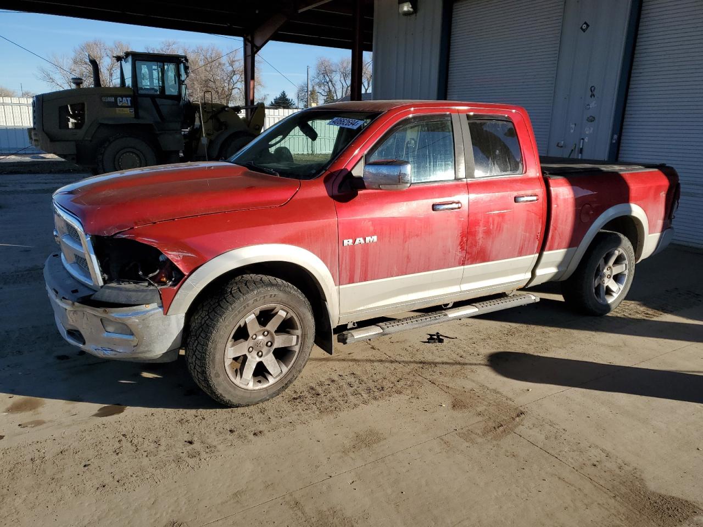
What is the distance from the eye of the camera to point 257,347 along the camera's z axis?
11.5 ft

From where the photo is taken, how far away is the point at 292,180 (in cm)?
368

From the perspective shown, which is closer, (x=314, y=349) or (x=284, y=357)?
(x=284, y=357)

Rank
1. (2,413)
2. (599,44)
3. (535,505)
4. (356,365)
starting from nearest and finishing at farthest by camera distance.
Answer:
1. (535,505)
2. (2,413)
3. (356,365)
4. (599,44)

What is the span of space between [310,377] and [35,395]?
1888mm

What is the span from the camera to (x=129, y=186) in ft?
11.5

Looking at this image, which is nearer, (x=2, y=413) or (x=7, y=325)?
(x=2, y=413)

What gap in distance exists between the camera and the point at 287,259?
135 inches

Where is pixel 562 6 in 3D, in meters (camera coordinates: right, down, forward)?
(4.09, -4.97, 10.28)

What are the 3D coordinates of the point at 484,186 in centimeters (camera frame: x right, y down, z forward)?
(107, -62, 430)

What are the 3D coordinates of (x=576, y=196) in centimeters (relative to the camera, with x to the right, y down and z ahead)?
(206, -62, 487)

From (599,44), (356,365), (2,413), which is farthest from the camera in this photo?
(599,44)

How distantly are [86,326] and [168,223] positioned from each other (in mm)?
814

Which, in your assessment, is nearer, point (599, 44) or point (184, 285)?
point (184, 285)

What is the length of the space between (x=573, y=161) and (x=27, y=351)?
6047 millimetres

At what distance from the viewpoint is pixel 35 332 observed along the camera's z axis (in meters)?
4.56

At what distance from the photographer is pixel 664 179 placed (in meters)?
5.62

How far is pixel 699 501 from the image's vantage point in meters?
2.79

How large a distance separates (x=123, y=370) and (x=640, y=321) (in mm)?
4883

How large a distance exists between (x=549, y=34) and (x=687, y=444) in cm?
948

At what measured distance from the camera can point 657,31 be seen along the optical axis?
29.2ft

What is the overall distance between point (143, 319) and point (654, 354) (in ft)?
13.7

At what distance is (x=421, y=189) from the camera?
400 centimetres
